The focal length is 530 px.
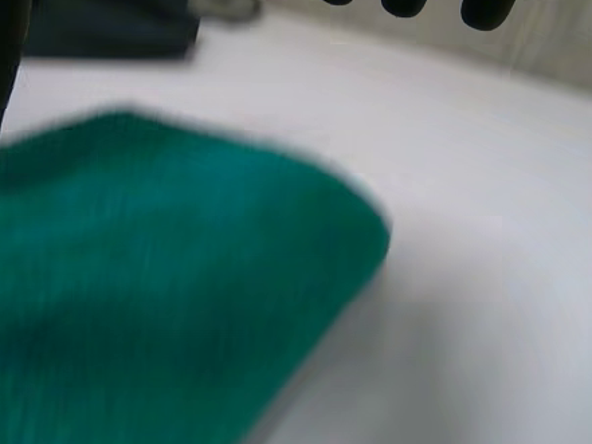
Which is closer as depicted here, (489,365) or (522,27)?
(489,365)

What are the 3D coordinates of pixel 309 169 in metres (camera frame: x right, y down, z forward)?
(0.006, -0.026, 0.258)

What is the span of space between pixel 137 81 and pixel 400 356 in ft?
1.12

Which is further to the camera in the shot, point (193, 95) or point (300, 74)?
point (300, 74)

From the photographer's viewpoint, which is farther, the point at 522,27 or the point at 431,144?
the point at 522,27

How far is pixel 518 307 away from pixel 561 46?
0.46 metres

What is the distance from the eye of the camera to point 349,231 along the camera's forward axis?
242 millimetres

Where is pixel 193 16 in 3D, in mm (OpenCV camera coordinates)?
(-109, -220, 547)

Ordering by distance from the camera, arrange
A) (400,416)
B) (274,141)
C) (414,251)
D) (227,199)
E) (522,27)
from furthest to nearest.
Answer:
(522,27) → (274,141) → (414,251) → (227,199) → (400,416)

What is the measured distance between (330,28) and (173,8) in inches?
10.80

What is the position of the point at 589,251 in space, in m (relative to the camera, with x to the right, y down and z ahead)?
(0.161, 0.016, 0.309)

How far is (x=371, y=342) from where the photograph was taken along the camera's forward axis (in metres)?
0.23

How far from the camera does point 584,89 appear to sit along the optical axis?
0.61 meters

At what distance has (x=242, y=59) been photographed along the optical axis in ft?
1.79

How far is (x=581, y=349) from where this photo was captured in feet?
0.79

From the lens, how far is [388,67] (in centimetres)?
59.1

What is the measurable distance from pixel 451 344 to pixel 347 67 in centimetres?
40.0

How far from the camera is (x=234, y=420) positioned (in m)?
0.17

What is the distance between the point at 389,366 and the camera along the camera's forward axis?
0.22 metres

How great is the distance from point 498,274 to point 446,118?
8.65 inches

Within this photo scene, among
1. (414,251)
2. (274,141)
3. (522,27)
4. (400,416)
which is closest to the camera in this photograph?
(400,416)

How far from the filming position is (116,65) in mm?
480

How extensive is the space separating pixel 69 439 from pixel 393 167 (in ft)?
0.89
